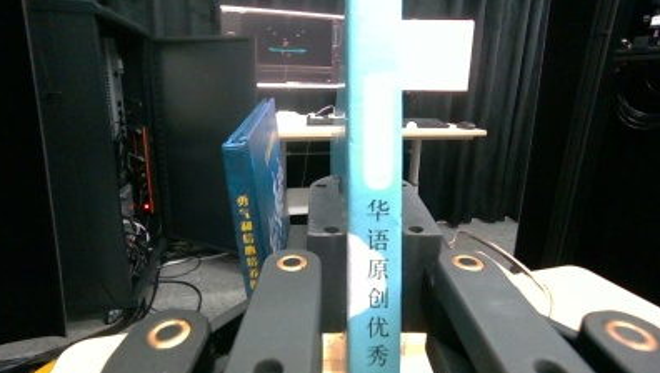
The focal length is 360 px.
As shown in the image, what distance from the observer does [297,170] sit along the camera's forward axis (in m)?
1.998

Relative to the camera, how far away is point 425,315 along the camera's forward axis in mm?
81

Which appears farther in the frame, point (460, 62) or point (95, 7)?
point (460, 62)

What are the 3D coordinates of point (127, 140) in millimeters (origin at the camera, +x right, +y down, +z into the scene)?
(-966, -219, 1699)

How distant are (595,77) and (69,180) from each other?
1873 mm

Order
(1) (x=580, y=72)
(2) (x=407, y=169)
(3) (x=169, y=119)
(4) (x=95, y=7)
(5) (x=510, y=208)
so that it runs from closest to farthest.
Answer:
(4) (x=95, y=7) → (1) (x=580, y=72) → (3) (x=169, y=119) → (2) (x=407, y=169) → (5) (x=510, y=208)

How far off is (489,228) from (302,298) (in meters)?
2.681

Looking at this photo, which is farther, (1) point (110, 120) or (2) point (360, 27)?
(1) point (110, 120)

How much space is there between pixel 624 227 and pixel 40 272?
197.8 cm

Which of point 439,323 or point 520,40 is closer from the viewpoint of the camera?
point 439,323

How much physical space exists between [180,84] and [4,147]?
817 mm

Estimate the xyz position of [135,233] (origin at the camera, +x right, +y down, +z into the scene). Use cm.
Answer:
(-87.2, 21.3, 160.0)

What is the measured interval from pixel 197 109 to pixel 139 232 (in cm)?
62.2

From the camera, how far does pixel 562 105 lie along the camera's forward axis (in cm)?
134.7

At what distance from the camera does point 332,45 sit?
175.5 cm

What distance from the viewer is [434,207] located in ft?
8.002

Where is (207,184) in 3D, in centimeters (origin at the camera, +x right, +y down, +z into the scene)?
(-59.7, -1.2, 175.1)

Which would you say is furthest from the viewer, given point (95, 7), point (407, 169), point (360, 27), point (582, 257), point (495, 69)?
point (495, 69)

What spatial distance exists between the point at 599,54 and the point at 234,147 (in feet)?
5.178

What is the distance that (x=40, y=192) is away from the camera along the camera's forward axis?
1.009 m

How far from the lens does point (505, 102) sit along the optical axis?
7.813 feet

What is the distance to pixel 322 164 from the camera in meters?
2.028

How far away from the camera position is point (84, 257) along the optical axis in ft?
4.256
